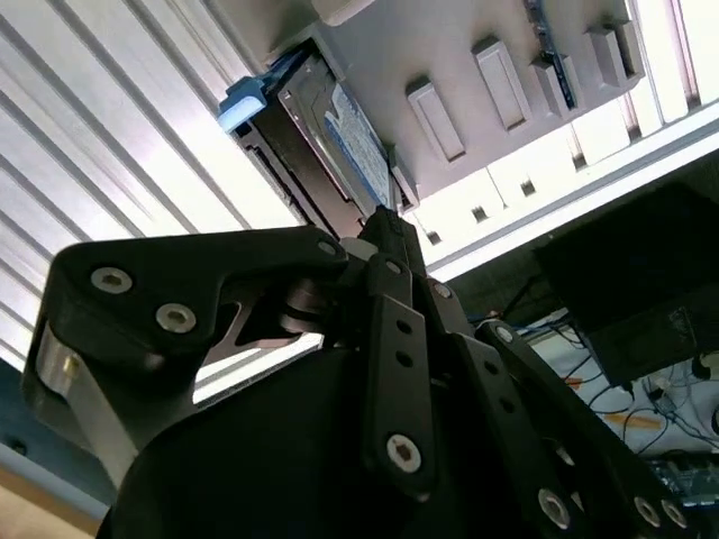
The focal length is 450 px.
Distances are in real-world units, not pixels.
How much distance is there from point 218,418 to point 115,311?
2.4cm

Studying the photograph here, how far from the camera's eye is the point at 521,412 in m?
0.08

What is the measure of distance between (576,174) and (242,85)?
0.876ft

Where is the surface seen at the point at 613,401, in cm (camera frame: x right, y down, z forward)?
(89.3, 47.0, 153.7)

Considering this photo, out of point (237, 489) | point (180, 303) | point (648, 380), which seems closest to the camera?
point (237, 489)

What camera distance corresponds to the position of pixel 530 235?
353 mm

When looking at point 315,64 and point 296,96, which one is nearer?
point 296,96

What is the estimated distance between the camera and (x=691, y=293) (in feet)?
3.13

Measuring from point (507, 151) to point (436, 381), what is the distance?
0.831ft

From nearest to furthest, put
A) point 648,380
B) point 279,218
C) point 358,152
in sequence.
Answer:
point 358,152, point 279,218, point 648,380

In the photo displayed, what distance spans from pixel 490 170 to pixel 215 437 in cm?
30.2

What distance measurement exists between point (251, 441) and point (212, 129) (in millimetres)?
289

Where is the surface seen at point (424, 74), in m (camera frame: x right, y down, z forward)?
(0.042, -0.122, 0.282)

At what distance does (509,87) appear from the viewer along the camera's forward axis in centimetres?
27.7

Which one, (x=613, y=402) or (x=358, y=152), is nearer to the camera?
(x=358, y=152)

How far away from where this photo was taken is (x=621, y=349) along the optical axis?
1.04m

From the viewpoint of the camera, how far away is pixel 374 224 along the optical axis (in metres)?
0.15

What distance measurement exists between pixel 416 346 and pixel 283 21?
0.25m

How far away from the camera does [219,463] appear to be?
59 millimetres

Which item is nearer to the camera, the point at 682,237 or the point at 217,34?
the point at 217,34

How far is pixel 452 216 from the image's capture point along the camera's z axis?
1.133ft

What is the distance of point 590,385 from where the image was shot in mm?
1438

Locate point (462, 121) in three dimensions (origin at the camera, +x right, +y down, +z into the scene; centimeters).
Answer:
(7.0, -9.7, 29.6)
